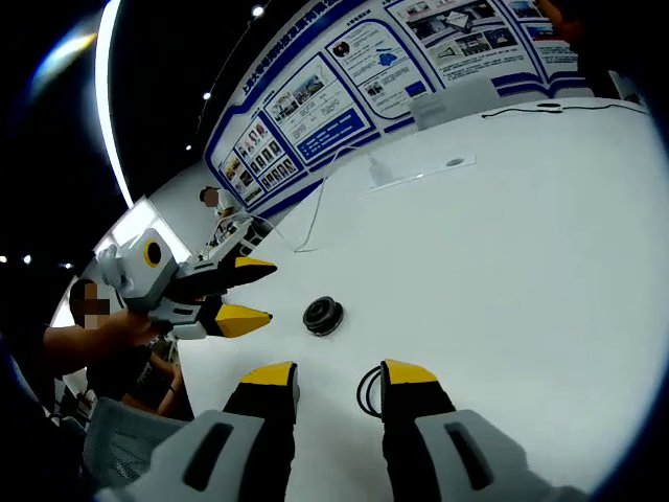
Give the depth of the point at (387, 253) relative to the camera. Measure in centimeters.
Approximately 27.3 centimeters.
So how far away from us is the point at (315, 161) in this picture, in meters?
Approximately 2.582 meters.
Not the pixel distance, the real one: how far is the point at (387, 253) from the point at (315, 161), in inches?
Approximately 103.9 inches.
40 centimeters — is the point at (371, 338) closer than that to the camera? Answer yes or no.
Yes.
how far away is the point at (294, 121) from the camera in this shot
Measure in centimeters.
Approximately 224.8 centimeters.
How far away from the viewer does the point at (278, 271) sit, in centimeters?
Approximately 45.2 centimeters.
